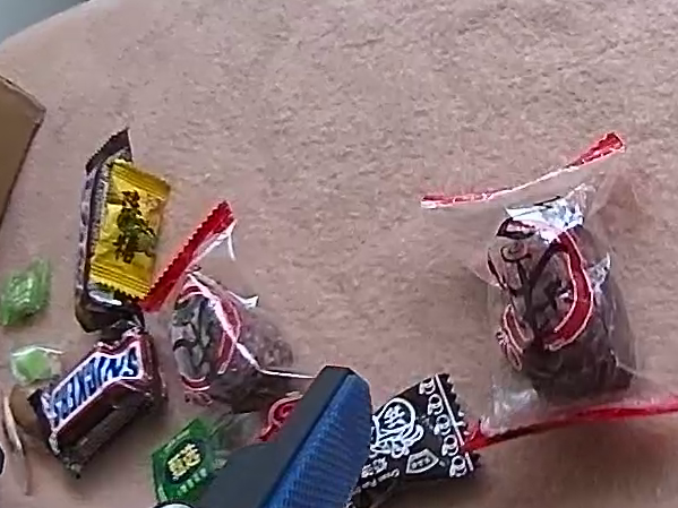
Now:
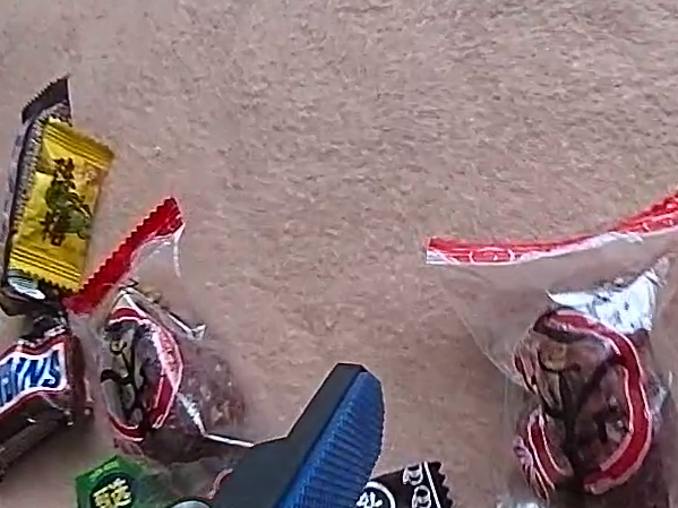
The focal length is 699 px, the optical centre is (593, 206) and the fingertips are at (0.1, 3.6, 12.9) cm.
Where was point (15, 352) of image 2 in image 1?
[95, 353]
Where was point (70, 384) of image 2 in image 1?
[148, 373]
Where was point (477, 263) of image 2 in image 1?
[457, 204]
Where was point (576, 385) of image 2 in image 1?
[529, 267]
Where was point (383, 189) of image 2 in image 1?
[390, 175]
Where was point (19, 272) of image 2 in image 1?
[98, 284]
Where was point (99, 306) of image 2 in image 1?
[167, 298]
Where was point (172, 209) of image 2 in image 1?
[225, 210]
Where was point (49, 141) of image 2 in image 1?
[116, 178]
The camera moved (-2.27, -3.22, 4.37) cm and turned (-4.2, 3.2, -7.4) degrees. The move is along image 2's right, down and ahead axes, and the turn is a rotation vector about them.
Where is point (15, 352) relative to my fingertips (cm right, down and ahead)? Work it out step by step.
Same point in image 1: (95, 353)
Lens distortion: too large to triangulate
Depth by eye ≈ 16.6 cm
Right of the camera ≈ -18.8 cm
Down from the camera ≈ 4.8 cm
From the fingertips = (right, down, depth) - fingertips = (-18.8, 4.8, 16.6) - (0.1, 3.6, 12.9) = (-18.9, 1.2, 3.7) cm
If I closed now, would that point be between the fingertips? no
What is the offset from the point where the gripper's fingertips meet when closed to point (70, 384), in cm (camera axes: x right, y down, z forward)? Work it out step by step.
Same point in image 1: (148, 373)
Lens distortion: too large to triangulate
Depth by eye ≈ 16.6 cm
Right of the camera ≈ -16.1 cm
Down from the camera ≈ 5.5 cm
From the fingertips = (right, down, depth) - fingertips = (-16.1, 5.5, 16.6) - (0.1, 3.6, 12.9) = (-16.2, 1.9, 3.7) cm
If I closed now, would that point be between the fingertips? no
